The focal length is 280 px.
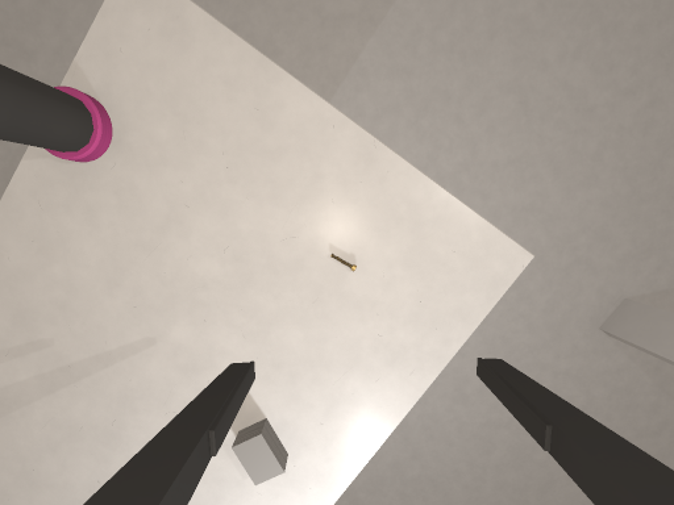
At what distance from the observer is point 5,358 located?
1.393 ft

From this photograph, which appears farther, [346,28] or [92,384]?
[346,28]

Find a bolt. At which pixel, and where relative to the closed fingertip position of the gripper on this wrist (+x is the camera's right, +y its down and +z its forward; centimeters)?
[350, 266], offset (0.9, -2.3, 29.5)

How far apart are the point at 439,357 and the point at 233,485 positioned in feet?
1.29

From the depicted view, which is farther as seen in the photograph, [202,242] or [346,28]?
[346,28]

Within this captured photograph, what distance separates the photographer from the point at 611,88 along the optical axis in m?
1.22

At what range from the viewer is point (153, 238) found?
0.40 meters

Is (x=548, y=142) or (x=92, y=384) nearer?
(x=92, y=384)

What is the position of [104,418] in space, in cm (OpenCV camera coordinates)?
(-36.3, 26.0, 44.0)

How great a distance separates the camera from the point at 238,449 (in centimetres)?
41.2

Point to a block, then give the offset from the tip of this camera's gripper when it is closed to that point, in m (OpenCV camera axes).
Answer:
(261, 451), offset (-0.122, 0.250, 0.309)

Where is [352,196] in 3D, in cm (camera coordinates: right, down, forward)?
(2.1, -7.8, 39.1)

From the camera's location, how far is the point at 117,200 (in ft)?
1.28

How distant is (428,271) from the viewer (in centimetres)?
40.7

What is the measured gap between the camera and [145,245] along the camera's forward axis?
40.0cm

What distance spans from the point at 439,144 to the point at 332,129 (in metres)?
1.03

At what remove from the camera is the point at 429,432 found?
57.30 inches

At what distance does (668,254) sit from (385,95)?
151.9 cm

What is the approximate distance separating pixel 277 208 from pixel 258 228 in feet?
0.13
